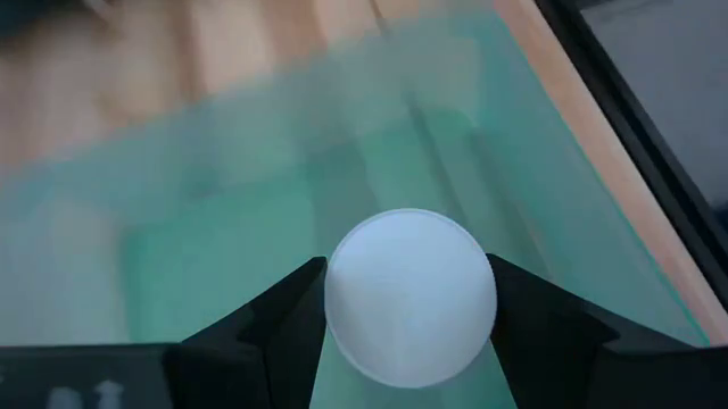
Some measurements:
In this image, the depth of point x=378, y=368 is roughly 0.085 meters.
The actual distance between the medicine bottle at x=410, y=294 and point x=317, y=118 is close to 0.171 meters.
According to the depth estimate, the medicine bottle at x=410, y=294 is 0.088 meters from the camera.
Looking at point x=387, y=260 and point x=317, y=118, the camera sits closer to point x=387, y=260.
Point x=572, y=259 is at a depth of 0.187 meters.
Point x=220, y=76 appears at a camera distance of 0.260 meters.
